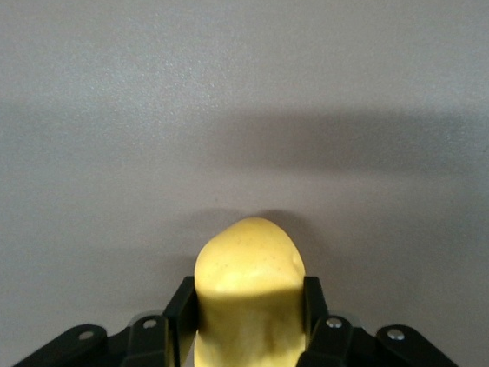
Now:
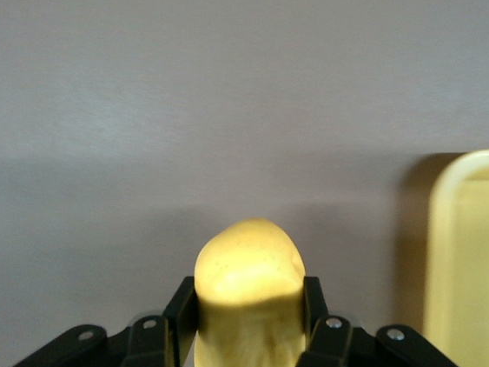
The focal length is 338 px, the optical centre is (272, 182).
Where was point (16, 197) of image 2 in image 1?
[418, 225]
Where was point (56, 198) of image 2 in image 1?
[477, 228]
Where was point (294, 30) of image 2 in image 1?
out of view
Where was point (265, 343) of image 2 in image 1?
moved
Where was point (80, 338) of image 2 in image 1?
on the gripper
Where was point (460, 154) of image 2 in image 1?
out of view
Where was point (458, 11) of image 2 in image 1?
out of view
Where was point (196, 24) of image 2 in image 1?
out of view
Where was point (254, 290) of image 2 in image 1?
moved
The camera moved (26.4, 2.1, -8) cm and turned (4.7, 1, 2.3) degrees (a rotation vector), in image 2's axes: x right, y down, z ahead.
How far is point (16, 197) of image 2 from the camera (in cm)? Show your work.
Same point in image 1: (418, 225)
Lens distortion: small
With the camera's turn undone = (418, 225) rotated by (-4.7, -1, -2.3) degrees = (415, 247)
Parallax in x = 415 - 16 = 399 px
Pixels from centre = 415 - 272 = 143 px
Depth = (focal length · move right - pixels from centre · move ahead) / parallax = (338 · 26.4 - 143 · (-8)) / 399 = (8923.2 - (-1144)) / 399 = 10067.2 / 399 = 25.2 cm
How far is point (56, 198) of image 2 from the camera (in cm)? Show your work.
Same point in image 1: (477, 228)
Lens distortion: small
With the camera's turn undone = (477, 228) rotated by (-4.7, -1, -2.3) degrees = (474, 248)
Parallax in x = 474 - 56 = 418 px
Pixels from centre = 474 - 272 = 202 px
Depth = (focal length · move right - pixels from centre · move ahead) / parallax = (338 · 26.4 - 202 · (-8)) / 418 = (8923.2 - (-1616)) / 418 = 10539.2 / 418 = 25.2 cm
